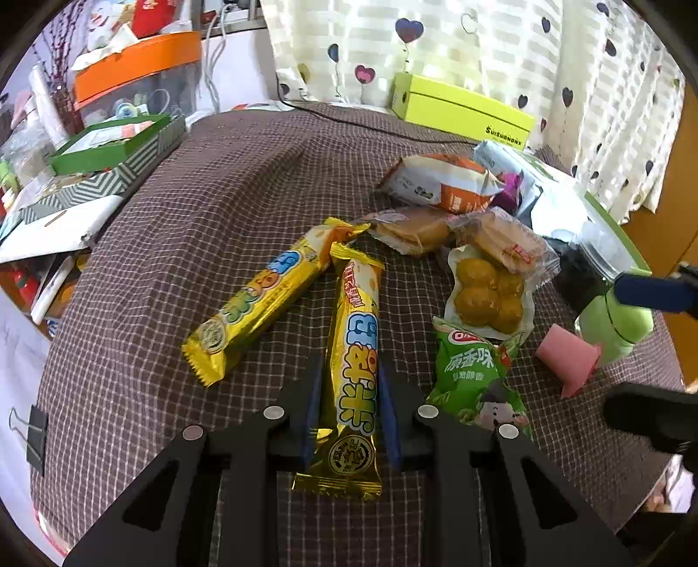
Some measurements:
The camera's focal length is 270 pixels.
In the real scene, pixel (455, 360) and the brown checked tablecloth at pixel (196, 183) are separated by 10 in, point to point.
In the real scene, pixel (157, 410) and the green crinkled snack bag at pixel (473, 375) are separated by 6 in, point to point.
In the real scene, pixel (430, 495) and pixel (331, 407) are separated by 2 in, point to point.
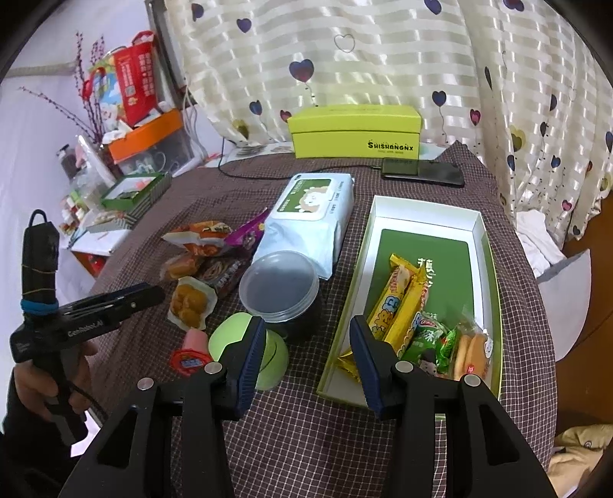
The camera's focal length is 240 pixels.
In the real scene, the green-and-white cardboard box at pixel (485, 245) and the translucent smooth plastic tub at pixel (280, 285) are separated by 9 in, point to point.
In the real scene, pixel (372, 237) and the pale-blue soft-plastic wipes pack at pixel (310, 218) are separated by 4 in, point to point.
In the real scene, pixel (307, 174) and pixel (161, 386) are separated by 12 in, point to point.
